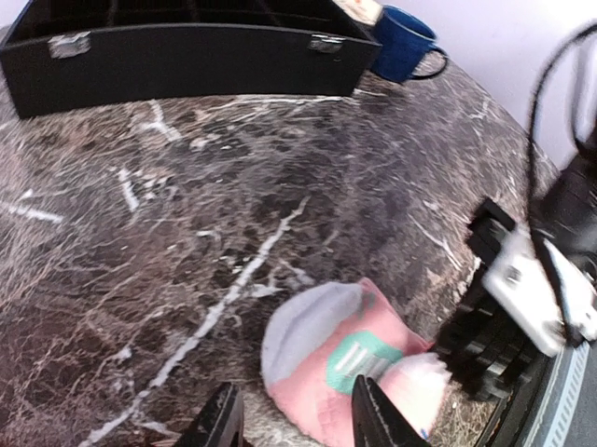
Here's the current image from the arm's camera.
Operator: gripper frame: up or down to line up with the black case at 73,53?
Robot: up
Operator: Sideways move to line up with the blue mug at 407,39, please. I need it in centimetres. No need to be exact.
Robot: right by 15 cm
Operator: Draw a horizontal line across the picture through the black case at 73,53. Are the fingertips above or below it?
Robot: below
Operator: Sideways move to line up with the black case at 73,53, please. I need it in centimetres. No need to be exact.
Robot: left by 17 cm
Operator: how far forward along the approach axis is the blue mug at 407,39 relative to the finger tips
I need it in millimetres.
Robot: roughly 347 mm
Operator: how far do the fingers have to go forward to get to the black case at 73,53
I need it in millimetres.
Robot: roughly 156 mm
